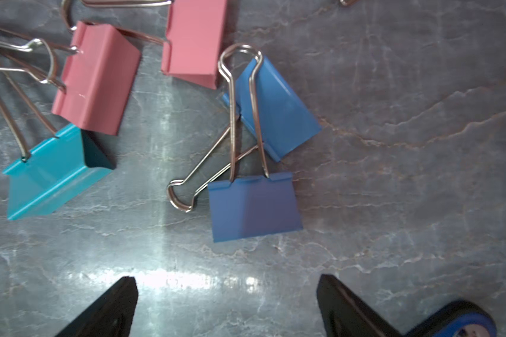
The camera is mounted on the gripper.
Should I tell a person facing the camera to turn to their right from the blue clip to find the blue-and-black stapler?
no
From the camera's view, a person staring at the blue-and-black stapler hears 'look at the blue clip'. Which way do they turn, right or left?
left
